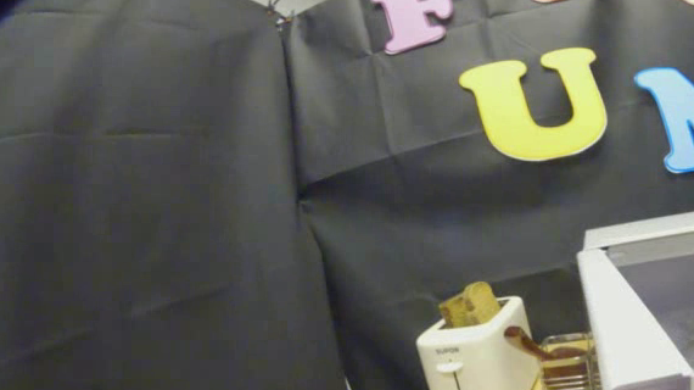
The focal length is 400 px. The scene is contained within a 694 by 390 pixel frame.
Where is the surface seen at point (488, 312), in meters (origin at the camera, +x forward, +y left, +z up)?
(0.547, -0.218, -0.205)

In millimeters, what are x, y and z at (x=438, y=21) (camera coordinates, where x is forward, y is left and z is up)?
(1046, -218, 604)

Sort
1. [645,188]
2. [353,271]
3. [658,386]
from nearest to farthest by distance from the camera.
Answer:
[658,386]
[645,188]
[353,271]

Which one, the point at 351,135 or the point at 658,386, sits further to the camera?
the point at 351,135

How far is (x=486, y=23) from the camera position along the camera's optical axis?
0.968 metres

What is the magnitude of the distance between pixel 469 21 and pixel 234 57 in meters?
0.660

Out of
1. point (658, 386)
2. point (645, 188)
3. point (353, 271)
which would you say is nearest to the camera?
point (658, 386)

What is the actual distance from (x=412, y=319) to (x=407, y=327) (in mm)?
26

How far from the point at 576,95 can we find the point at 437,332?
712 mm

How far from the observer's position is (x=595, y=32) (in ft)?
2.649

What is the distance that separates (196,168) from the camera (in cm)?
85.1

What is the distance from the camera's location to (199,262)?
2.526 feet

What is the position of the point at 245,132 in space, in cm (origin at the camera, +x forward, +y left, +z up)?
(98.2, 26.7, 19.3)

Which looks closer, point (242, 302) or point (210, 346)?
point (210, 346)

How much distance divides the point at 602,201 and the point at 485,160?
0.945 ft

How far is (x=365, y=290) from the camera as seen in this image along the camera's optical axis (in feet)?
3.068

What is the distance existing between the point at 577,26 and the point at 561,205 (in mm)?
587

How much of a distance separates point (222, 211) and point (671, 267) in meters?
0.857

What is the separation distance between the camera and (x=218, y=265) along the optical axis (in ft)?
2.613

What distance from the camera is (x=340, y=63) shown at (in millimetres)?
1145

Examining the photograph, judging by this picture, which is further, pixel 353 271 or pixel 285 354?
pixel 353 271

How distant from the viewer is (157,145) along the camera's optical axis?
80.2 centimetres

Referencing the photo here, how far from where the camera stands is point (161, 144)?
31.87 inches
